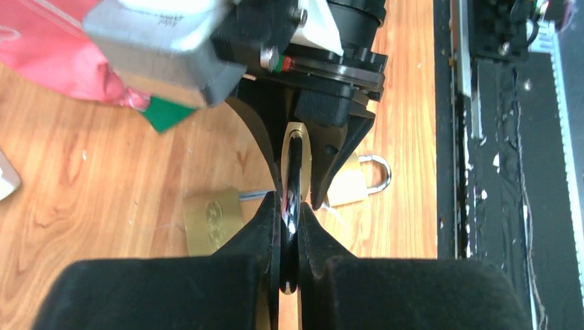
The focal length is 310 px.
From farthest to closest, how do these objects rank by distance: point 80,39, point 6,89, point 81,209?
point 6,89
point 81,209
point 80,39

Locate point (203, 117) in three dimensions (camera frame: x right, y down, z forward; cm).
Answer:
(-8.9, -4.8, 31.1)

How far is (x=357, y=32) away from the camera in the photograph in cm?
14.5

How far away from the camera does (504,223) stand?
0.311 meters

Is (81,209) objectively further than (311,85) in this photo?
Yes

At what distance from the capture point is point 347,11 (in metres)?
0.141

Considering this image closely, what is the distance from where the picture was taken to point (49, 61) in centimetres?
22.4

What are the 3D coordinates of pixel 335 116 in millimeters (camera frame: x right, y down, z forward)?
(18, -20, 127)

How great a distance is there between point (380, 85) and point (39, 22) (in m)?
0.214

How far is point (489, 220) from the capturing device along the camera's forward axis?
311mm

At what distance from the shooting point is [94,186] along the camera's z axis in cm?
28.3

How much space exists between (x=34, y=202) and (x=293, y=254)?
0.294 meters

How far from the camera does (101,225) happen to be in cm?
27.4

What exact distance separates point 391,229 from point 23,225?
1.104 ft

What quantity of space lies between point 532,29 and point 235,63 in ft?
1.523

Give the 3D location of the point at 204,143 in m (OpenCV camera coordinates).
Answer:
(-0.087, -0.022, 0.304)

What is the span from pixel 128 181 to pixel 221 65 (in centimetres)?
24.9

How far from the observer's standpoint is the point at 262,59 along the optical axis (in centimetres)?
8.0

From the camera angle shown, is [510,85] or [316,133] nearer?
[316,133]

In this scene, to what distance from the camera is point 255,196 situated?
0.291 metres

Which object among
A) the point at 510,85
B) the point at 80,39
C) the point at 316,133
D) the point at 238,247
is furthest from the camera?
the point at 510,85

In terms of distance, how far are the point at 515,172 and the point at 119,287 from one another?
39.3 centimetres
